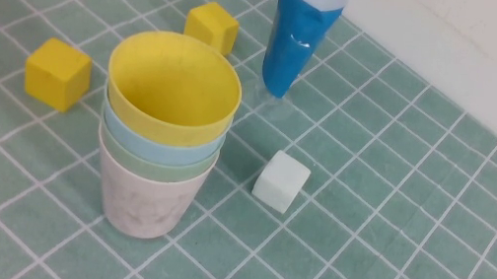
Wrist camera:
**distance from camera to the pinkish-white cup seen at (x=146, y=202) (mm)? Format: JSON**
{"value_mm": 404}

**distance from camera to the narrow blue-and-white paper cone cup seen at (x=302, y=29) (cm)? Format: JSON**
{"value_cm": 49.5}

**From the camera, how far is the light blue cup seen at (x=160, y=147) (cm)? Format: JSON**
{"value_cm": 35.0}

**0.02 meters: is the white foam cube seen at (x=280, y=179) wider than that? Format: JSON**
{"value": true}

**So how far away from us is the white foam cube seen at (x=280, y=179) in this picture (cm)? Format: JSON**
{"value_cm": 48.6}

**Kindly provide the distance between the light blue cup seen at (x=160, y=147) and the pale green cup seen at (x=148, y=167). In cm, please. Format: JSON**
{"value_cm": 2.2}

